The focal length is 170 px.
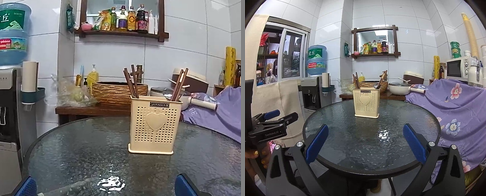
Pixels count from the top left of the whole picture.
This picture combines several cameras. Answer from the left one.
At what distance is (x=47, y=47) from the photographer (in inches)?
39.70

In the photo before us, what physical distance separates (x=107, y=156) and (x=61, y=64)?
33.56 inches

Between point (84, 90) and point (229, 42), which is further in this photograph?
point (229, 42)

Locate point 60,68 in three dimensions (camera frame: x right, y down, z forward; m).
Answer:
(-0.395, -0.208, 1.096)

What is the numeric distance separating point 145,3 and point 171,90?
0.85 m

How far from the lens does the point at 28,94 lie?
83.1 centimetres

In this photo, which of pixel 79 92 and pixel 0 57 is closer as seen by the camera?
pixel 0 57

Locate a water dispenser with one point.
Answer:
(0, 111)

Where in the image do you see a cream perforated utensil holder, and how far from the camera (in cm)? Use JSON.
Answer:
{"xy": [152, 126], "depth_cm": 45.6}

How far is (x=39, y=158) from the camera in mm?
394

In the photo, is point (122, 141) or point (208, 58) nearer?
point (122, 141)

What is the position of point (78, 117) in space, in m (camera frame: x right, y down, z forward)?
(-0.262, 0.117, 1.044)

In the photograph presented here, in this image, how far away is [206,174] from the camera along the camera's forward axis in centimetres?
36.1

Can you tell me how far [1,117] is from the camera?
31.38 inches

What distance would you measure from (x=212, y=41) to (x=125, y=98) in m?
1.08

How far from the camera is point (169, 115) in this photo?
45.1 centimetres

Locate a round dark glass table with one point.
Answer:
(79,156)

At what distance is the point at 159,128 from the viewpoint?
0.46 m

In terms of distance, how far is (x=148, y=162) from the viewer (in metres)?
0.42

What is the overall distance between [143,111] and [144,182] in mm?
186
